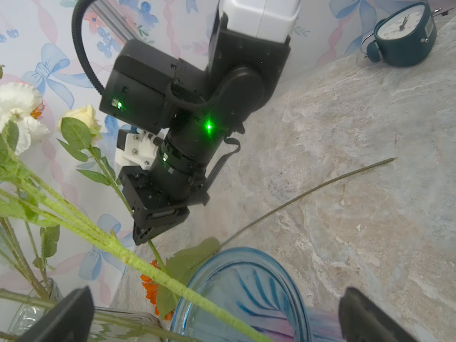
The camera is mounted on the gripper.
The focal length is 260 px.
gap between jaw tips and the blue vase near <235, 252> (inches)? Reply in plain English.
From the fingertips, the distance to the blue vase near <235, 252> comes to 3.5 in.
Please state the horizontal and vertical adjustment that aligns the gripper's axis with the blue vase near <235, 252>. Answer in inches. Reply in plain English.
To line the gripper up with the blue vase near <235, 252> in its own frame, it should move 0.5 in right and 2.1 in down.
